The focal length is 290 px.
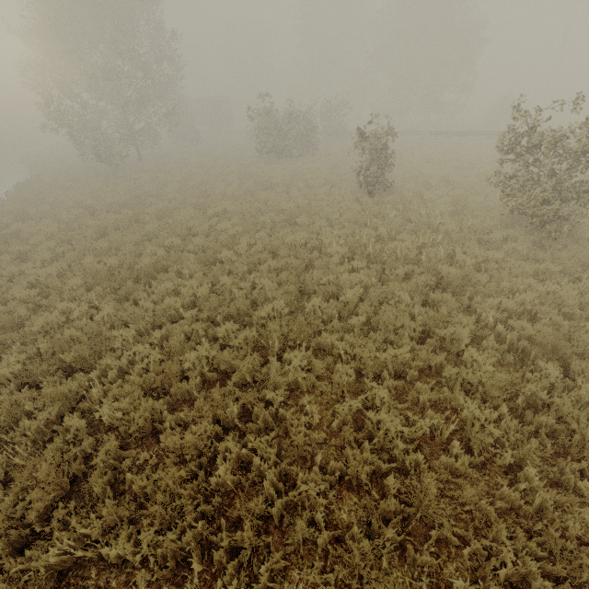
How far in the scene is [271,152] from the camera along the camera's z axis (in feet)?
83.4

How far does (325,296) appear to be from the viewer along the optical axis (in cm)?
746

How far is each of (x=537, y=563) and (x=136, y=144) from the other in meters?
33.9

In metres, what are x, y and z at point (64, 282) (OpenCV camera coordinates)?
(-6.91, -0.37, 8.86)

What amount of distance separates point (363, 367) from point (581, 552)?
3.32m

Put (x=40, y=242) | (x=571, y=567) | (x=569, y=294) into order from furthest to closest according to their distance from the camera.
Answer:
(x=40, y=242) → (x=569, y=294) → (x=571, y=567)

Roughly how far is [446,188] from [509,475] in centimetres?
1220

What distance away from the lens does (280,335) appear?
6.20 metres

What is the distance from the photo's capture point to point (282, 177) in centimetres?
1828

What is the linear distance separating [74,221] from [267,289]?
12.6m

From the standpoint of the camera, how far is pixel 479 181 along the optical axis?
14.7 metres

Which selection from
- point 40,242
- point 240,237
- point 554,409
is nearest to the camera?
point 554,409

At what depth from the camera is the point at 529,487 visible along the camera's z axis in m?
3.76

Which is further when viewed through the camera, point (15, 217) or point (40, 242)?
point (15, 217)

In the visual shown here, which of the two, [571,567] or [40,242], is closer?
[571,567]

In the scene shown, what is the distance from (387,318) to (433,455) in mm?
2566

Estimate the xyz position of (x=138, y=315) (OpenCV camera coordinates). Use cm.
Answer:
(-386, 51, 729)

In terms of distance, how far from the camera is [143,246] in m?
11.2

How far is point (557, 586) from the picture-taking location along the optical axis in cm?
307

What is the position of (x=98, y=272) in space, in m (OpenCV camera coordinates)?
(-6.36, -0.70, 9.54)

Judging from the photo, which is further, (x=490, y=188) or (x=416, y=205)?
(x=490, y=188)
